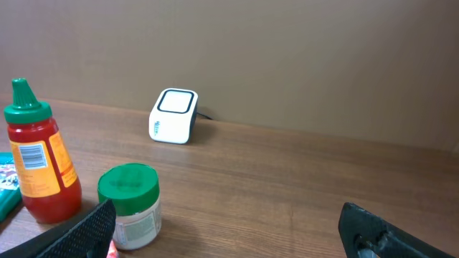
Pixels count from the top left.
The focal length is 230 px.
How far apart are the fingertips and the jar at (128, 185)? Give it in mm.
Around 194 millimetres
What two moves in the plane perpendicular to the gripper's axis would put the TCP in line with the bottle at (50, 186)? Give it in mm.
Left: 210 millimetres; down: 105 millimetres
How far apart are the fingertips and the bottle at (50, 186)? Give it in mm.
Around 277 millimetres
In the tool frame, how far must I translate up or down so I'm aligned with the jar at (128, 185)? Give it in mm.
Down: 91 millimetres
